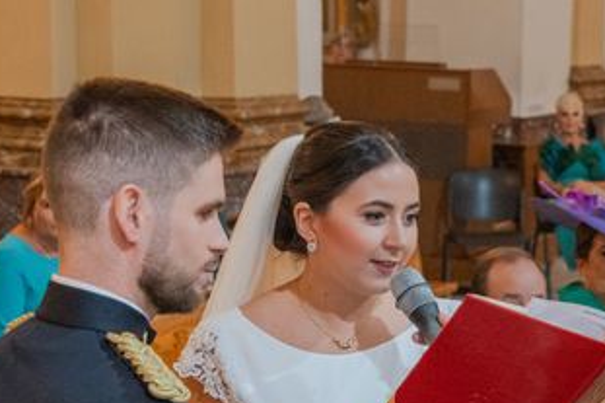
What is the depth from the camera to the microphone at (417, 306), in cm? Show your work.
Edge pixels: (398, 273), (439, 333)
Physical size across the view ≈ 12.1 cm
Size in the image = √((439 - 398)² + (333 - 273)²) = 73 px
Focal length ≈ 1650 px
Depth = focal length × physical size / size in the image = 1650 × 12.1 / 73 = 273.5 cm
